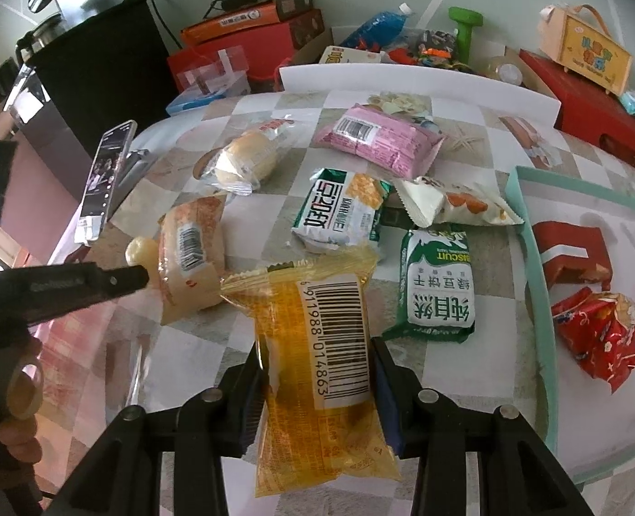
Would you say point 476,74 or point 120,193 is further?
point 476,74

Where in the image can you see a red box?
(571, 254)

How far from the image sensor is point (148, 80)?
0.438 metres

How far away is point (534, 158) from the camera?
216 millimetres

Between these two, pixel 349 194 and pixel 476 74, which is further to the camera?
pixel 476 74

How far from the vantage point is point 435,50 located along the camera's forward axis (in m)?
0.394

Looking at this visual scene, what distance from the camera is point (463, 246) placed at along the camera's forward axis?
0.515 ft

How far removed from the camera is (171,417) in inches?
2.66

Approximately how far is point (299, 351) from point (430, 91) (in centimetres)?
36.1

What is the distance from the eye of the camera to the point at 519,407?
4.63 inches

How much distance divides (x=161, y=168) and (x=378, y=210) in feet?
0.830

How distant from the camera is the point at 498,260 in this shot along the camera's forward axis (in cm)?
17.2

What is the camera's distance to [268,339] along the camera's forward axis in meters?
0.098

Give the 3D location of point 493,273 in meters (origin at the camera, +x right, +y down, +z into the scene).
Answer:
(0.123, 0.010, 0.168)

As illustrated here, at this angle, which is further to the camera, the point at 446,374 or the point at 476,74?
the point at 476,74

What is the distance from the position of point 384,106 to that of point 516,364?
279mm

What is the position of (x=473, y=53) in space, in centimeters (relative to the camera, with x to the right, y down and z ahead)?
(34.3, -45.7, 42.2)

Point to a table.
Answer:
[266, 113]

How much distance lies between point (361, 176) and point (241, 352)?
0.487 ft

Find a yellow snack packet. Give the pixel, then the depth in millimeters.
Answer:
(312, 358), 93 millimeters
